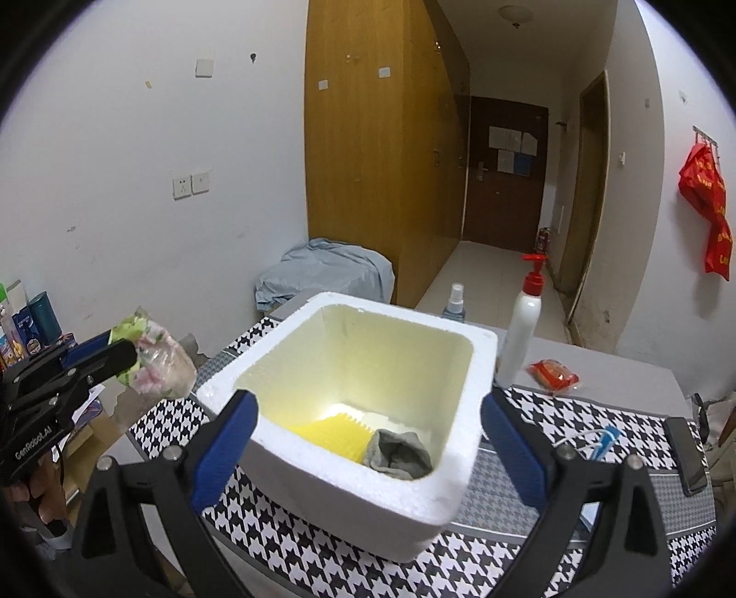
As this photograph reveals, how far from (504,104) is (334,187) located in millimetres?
2917

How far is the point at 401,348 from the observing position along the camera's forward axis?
26.0cm

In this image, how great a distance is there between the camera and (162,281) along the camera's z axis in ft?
2.870

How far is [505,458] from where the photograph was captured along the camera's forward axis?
8.4cm

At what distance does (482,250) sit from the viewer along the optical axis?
131.82 inches

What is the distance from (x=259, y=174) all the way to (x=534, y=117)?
337.8cm

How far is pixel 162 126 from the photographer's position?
25.41 inches

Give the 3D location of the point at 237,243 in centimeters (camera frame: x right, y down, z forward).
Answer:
(-60.8, -32.3, 118.5)

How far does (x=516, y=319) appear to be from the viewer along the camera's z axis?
1.094 ft

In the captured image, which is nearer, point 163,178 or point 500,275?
point 163,178

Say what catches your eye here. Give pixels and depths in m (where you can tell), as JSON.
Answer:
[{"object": "phone", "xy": [685, 451]}, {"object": "small spray bottle", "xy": [456, 304], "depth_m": 0.394}, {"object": "grey sock", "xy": [398, 455], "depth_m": 0.237}, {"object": "houndstooth tablecloth", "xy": [611, 404]}, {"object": "red packet", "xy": [552, 370], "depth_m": 0.374}, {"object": "white pump bottle", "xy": [520, 335], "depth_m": 0.333}]

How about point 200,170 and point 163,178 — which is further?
point 200,170

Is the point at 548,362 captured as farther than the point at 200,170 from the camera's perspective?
No

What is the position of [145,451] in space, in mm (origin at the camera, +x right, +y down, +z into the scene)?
(-301, 187, 256)

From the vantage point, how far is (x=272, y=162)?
1.217 m

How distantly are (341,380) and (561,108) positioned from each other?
3898mm

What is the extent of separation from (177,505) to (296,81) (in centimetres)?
173.8

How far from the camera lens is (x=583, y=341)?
146.0 centimetres
